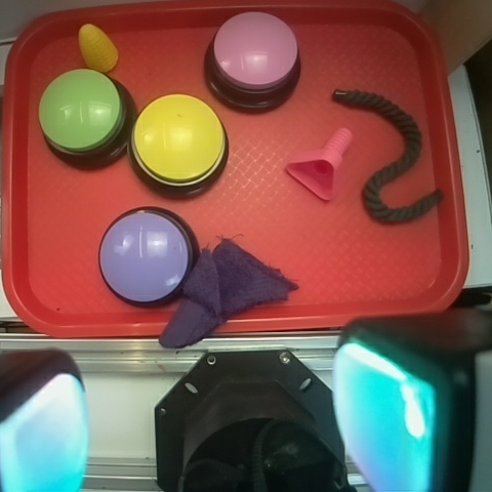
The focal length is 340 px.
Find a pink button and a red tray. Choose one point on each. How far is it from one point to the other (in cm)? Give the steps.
Pink button: pixel (254, 55), depth: about 27.5 cm
Red tray: pixel (344, 276), depth: about 29.5 cm
Offset across the image: about 20.1 cm
Depth offset = 29.5 - 27.5 = 2.0 cm
Total distance = sqrt(offset across the image^2 + depth offset^2) = sqrt(20.1^2 + 2.0^2) = 20.2 cm
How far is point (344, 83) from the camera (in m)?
0.307
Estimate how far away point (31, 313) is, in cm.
28.1
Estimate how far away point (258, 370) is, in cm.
26.4
